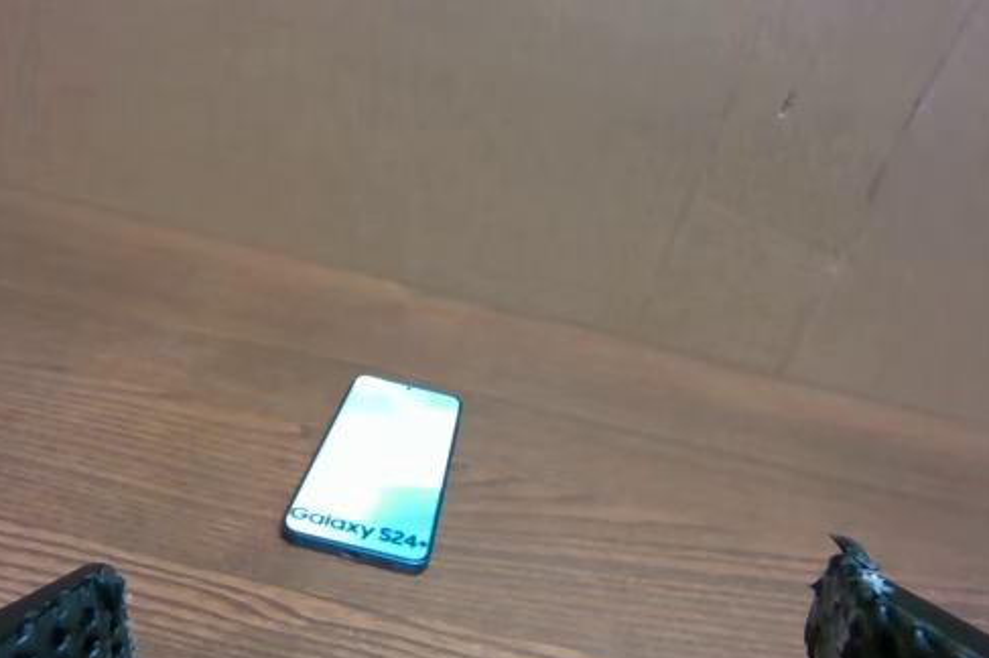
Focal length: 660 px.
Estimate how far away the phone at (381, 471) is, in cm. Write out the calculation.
True size ≈ 7.1 cm
Edges: (317, 455), (443, 487)
Apparent size = √((443 − 317)² + (487 − 455)²) = 130 px
Distance from the camera = focal length × true size / apparent size = 660 × 7.1 / 130 = 36.0 cm
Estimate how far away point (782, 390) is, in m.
0.594
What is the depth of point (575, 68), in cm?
52.0
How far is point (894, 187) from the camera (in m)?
0.542
